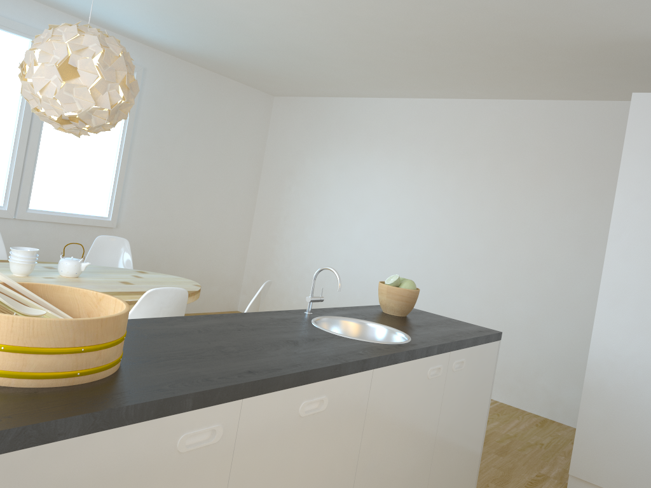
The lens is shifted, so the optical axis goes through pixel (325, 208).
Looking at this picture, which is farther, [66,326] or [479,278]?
[479,278]

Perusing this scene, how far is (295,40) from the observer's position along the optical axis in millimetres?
4509

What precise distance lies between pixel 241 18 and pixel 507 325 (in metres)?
3.41

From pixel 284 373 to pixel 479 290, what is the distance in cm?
400

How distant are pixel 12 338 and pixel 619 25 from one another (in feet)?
10.9

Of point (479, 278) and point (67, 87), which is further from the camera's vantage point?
point (479, 278)

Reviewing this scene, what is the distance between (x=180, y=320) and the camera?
1.88 m

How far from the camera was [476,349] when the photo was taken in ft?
8.34

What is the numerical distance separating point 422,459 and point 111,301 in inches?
57.1

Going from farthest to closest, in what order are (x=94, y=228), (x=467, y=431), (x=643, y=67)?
(x=94, y=228) > (x=643, y=67) > (x=467, y=431)

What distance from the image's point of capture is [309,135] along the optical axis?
659cm

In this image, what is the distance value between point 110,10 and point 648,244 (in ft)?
13.9

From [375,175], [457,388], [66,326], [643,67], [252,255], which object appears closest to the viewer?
[66,326]

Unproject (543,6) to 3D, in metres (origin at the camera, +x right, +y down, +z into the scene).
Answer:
(1.20, -1.11, 3.09)

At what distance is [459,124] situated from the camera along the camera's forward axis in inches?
215

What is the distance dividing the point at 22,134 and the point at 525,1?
396 centimetres

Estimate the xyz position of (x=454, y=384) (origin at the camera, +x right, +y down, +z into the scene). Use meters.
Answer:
(0.55, 0.75, 2.40)

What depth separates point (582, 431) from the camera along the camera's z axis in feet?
10.9

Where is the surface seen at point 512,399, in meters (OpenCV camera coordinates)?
(1.63, 1.66, 4.89)

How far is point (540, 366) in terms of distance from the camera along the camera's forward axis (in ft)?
15.7

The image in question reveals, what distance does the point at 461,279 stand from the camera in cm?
529

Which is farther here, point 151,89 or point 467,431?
point 151,89

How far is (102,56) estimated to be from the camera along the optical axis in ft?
10.0
